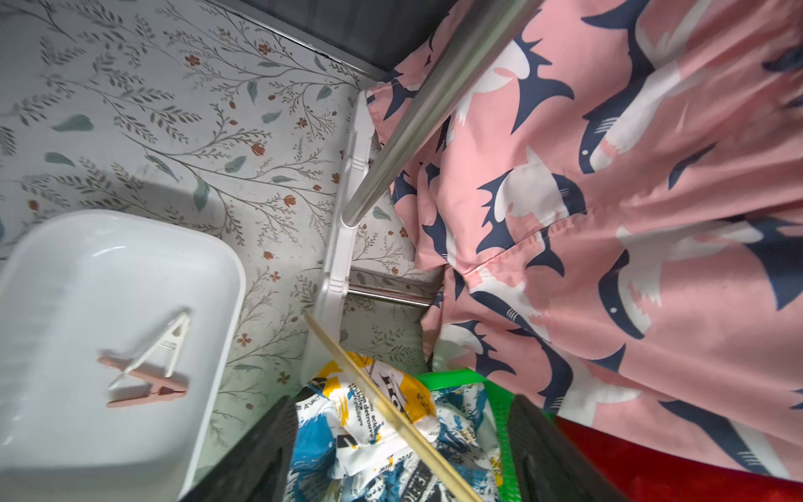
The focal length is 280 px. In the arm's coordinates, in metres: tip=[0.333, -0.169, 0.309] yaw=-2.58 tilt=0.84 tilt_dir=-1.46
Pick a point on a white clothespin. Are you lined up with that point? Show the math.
White clothespin: at (174, 335)
Going straight down, the gripper lands at: (300, 353)
Offset right in the picture ≈ -0.127 m
Offset up in the picture ≈ 0.021 m
Picture right, in the arm's axes = (cos(yaw), sin(yaw)) = (cos(-2.58), sin(-2.58)) = (-0.846, -0.533)
Picture up, in the arm's axes = (-sin(yaw), cos(yaw)) = (0.533, -0.846)
Move = offset right × picture right + offset up × picture up = -0.127 × (-0.846, -0.533) + 0.021 × (0.533, -0.846) = (0.119, 0.050) m
New position = tip + move = (0.333, -0.169) + (0.119, 0.050) = (0.452, -0.119) m
Distance to move = √(0.119² + 0.050²) = 0.129 m
Lined up (within 0.02 m)? 0.129 ≥ 0.02, so no
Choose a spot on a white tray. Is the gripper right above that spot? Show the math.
White tray: at (104, 272)
Going straight down, the gripper lands at: (300, 353)
Offset right in the picture ≈ -0.193 m
Offset up in the picture ≈ 0.078 m
Picture right, in the arm's axes = (cos(yaw), sin(yaw)) = (cos(-2.58), sin(-2.58)) = (-0.846, -0.533)
Picture up, in the arm's axes = (-sin(yaw), cos(yaw)) = (0.533, -0.846)
Move = offset right × picture right + offset up × picture up = -0.193 × (-0.846, -0.533) + 0.078 × (0.533, -0.846) = (0.205, 0.037) m
New position = tip + move = (0.333, -0.169) + (0.205, 0.037) = (0.538, -0.132) m
Distance to move = √(0.205² + 0.037²) = 0.208 m
Lined up (within 0.02 m)? 0.208 ≥ 0.02, so no
